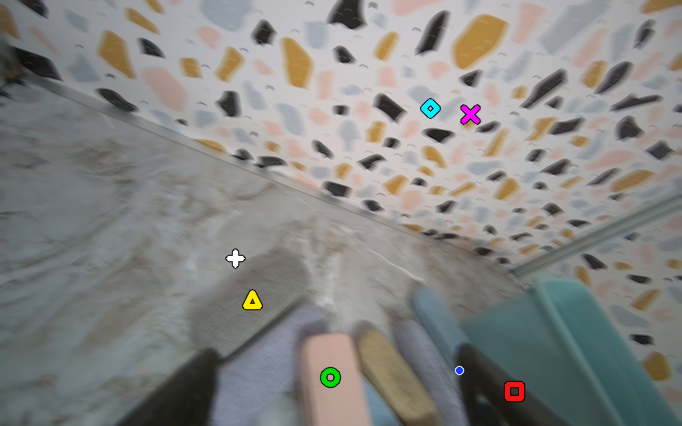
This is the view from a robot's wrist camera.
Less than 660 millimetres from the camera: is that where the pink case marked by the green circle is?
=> yes
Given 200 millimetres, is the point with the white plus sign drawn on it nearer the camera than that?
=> no
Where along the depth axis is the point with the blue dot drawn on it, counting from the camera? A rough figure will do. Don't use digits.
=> ninety-two millimetres
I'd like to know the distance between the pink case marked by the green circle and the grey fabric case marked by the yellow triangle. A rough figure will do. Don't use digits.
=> one hundred twenty-three millimetres
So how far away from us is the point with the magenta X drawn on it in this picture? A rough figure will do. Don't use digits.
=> four hundred fourteen millimetres
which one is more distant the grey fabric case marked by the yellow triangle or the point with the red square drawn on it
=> the grey fabric case marked by the yellow triangle
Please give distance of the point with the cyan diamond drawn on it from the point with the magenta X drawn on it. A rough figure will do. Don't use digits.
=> seventy-two millimetres
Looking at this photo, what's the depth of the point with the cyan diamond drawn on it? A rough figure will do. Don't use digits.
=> four hundred four millimetres
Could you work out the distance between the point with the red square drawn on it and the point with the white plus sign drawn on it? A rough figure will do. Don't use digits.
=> three hundred thirty-eight millimetres
